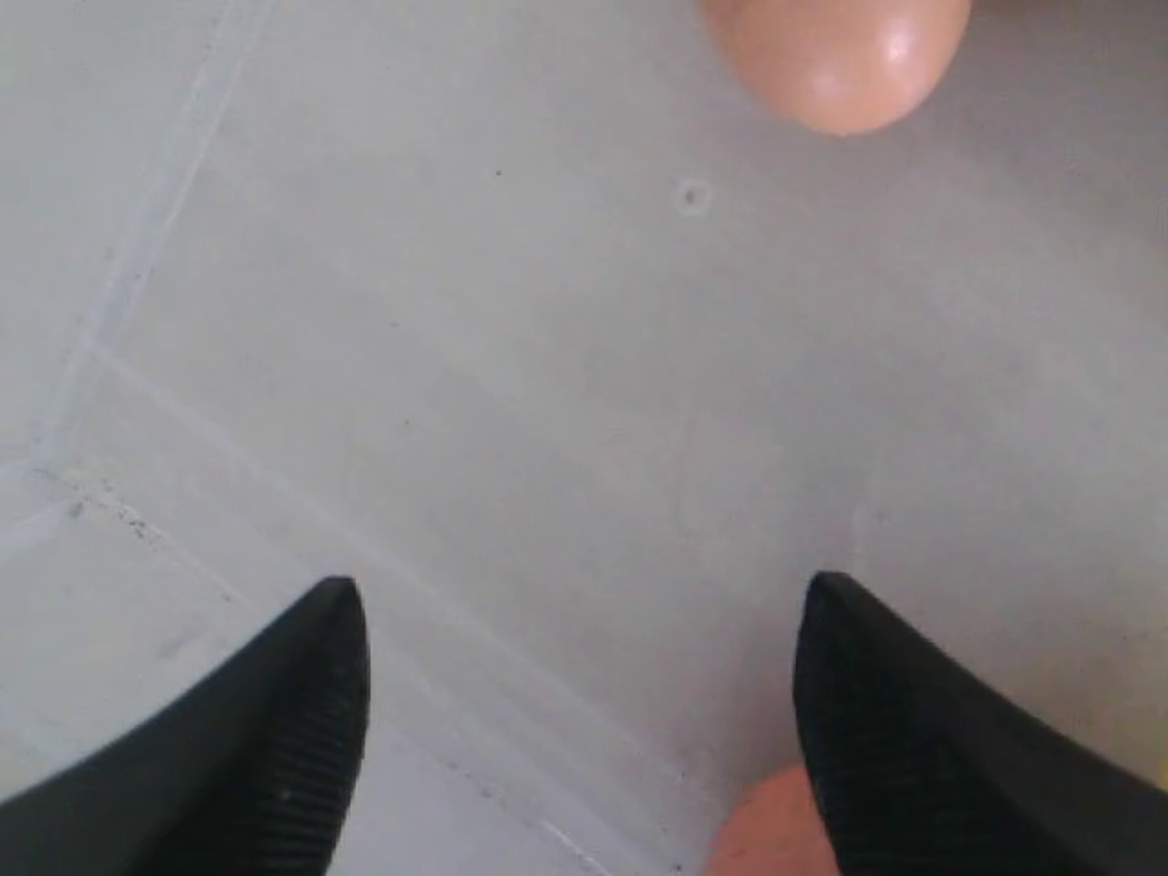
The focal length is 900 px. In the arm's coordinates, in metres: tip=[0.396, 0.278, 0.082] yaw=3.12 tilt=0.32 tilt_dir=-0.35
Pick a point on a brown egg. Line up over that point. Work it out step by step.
Brown egg: at (836, 64)
Going straight down, the gripper lands at: (680, 464)
Error right in the image ≈ 0.025 m
Error up in the image ≈ 0.076 m
Image right, in the arm's axes = (cos(yaw), sin(yaw)) = (cos(3.12), sin(3.12)) = (-1.000, 0.022)
Image up, in the arm's axes = (-sin(yaw), cos(yaw)) = (-0.022, -1.000)
Move = error right × image right + error up × image up = 0.025 × (-1.000, 0.022) + 0.076 × (-0.022, -1.000) = (-0.027, -0.075) m
New position = tip + move = (0.396, 0.278) + (-0.027, -0.075) = (0.369, 0.203) m
Distance to move = √((-0.027)² + (-0.075)²) = 0.080 m
Lined up already (within 0.02 m)? 0.080 ≥ 0.02, so no
